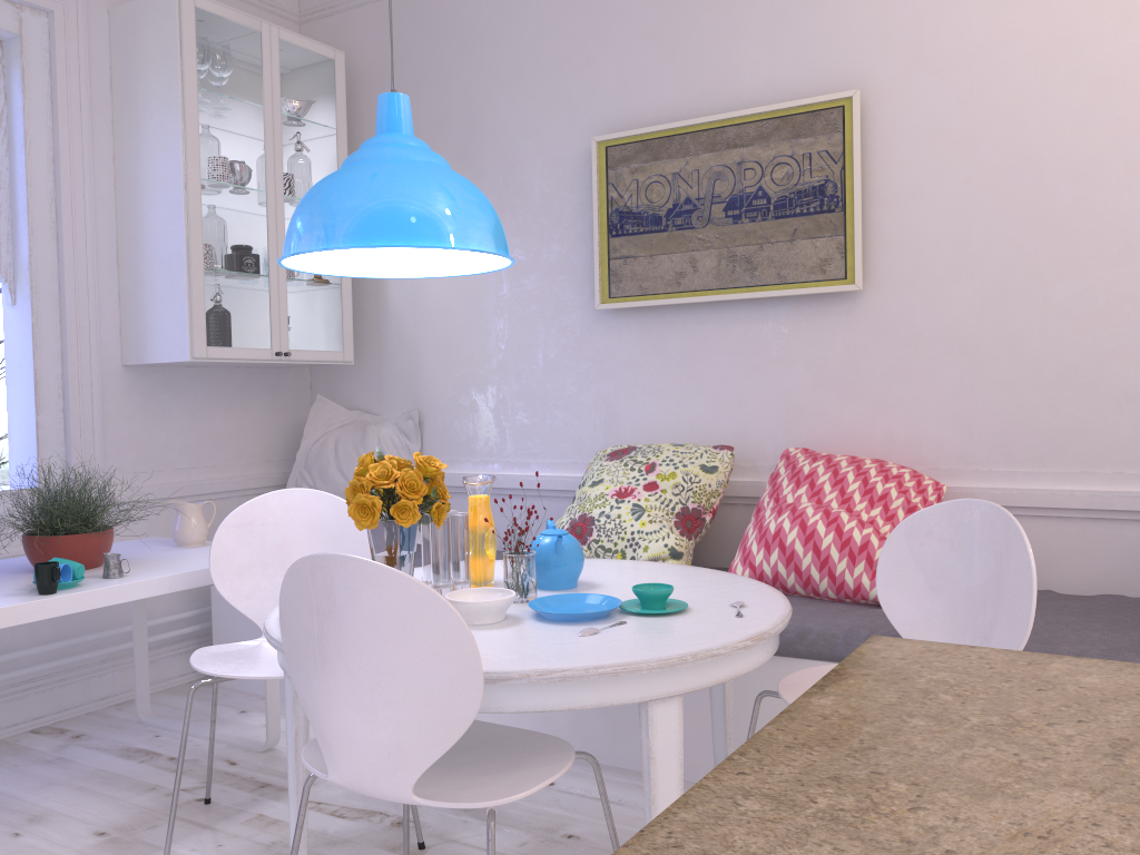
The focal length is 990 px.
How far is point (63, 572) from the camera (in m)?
2.502
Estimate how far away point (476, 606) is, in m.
1.999
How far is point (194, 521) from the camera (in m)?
3.196
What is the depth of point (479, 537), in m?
2.343
